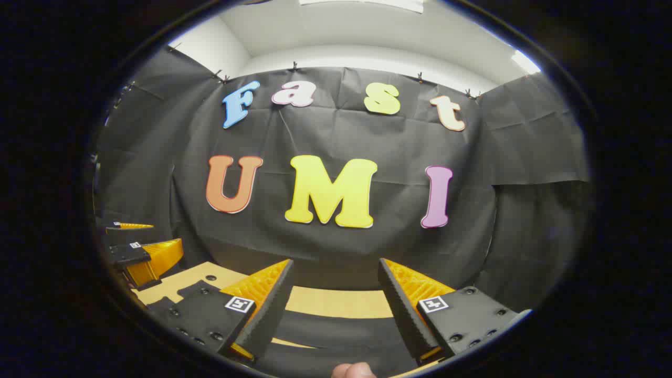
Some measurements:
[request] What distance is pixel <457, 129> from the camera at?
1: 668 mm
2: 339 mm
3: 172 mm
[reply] 1
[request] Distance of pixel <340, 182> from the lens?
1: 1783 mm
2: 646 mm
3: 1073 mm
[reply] 2
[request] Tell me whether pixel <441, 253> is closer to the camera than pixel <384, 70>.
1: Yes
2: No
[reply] 1
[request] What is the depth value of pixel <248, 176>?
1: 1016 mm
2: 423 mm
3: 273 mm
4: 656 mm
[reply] 4
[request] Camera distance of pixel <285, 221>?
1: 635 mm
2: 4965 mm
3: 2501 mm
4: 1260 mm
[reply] 1
